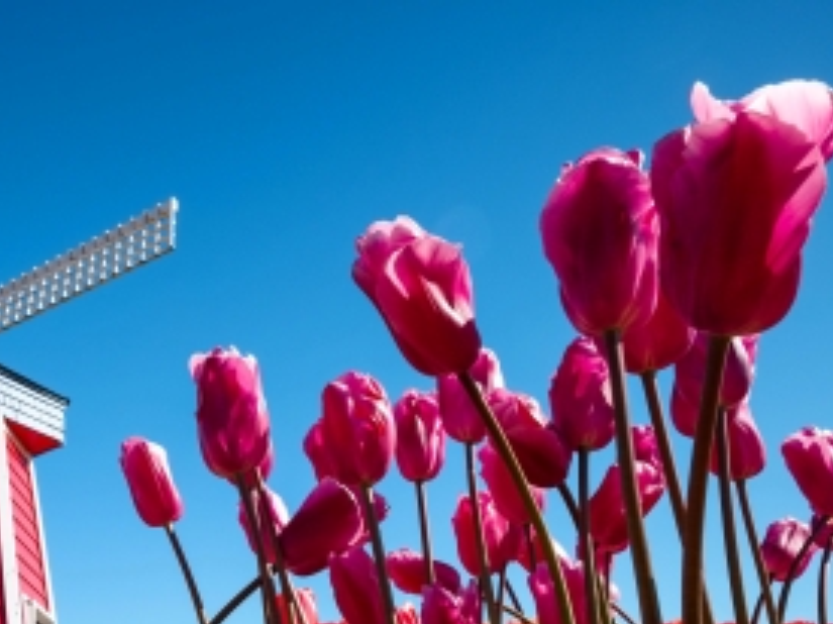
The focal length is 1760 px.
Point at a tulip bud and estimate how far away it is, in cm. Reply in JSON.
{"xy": [149, 483], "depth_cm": 100.9}
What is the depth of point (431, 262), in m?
0.91
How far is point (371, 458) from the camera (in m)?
0.97
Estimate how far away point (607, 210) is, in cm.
89.8
